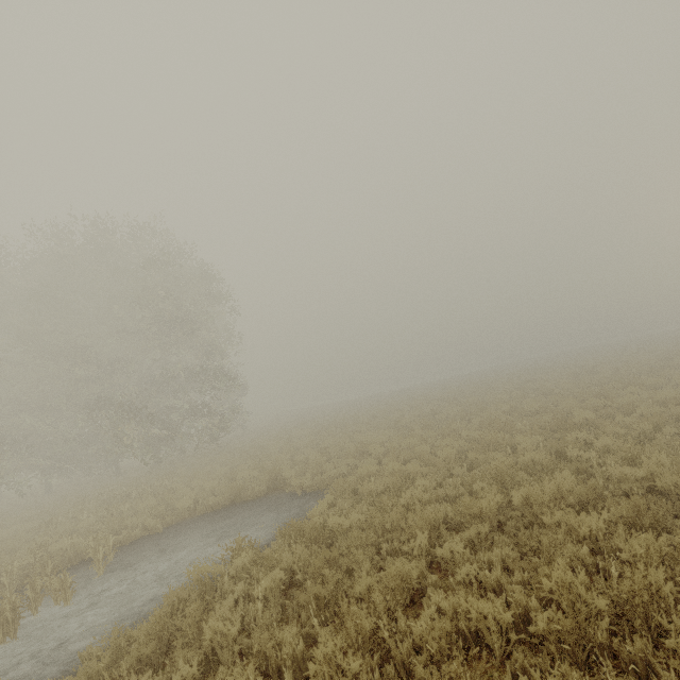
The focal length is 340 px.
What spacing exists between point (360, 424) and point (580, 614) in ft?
57.8

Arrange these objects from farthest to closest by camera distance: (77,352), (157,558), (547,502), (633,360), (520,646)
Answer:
1. (633,360)
2. (77,352)
3. (157,558)
4. (547,502)
5. (520,646)

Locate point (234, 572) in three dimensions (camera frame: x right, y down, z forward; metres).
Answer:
(-1.93, 4.25, 6.22)

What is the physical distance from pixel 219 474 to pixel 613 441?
1525cm

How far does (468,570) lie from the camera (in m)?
5.05

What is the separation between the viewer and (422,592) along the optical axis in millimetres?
5141

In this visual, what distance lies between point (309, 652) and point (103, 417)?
1994cm

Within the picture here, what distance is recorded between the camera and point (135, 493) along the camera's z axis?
15.0 m

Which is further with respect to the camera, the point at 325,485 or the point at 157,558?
the point at 325,485

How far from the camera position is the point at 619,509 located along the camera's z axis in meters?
5.29

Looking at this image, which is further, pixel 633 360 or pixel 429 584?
pixel 633 360

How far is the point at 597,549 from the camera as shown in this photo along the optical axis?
16.4 ft

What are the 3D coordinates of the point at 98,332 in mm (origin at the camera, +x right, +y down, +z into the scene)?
(-15741, -519, 22141)

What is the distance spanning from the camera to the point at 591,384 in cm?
1719

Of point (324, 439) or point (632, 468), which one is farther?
point (324, 439)

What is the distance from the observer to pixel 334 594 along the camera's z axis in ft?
17.3

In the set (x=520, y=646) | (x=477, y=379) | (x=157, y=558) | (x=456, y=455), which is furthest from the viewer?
(x=477, y=379)

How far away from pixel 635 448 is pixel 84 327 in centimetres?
2691

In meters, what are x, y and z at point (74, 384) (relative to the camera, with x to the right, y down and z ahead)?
(-14.90, 2.48, 19.11)

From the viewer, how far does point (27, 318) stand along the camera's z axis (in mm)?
19844

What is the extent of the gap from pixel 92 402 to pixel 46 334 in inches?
191

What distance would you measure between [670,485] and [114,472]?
90.9ft

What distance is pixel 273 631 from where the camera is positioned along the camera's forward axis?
4.46m
